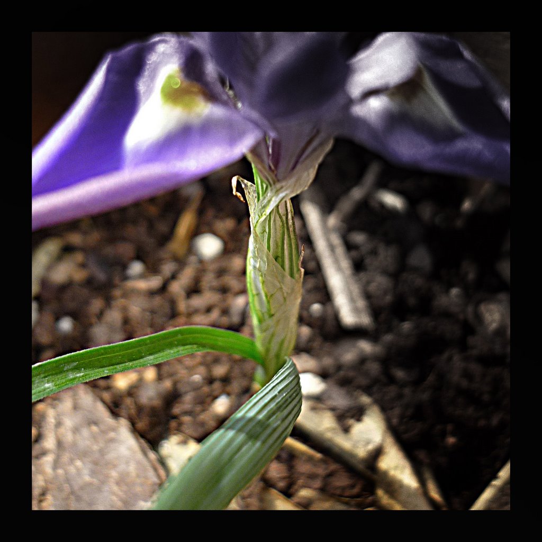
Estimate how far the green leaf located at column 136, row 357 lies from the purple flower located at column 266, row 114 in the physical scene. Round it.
Just about 1 inch.

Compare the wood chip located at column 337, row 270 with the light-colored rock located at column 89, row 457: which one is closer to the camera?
The light-colored rock.

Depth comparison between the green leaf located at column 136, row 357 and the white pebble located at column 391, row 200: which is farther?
Looks like the white pebble.

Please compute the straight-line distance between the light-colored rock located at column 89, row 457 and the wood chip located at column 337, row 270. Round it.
About 2 inches.

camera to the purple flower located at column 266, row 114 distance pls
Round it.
Roughly 3 inches.

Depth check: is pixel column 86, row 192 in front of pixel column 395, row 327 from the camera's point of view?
yes

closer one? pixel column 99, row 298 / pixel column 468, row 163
I'd say pixel column 468, row 163.

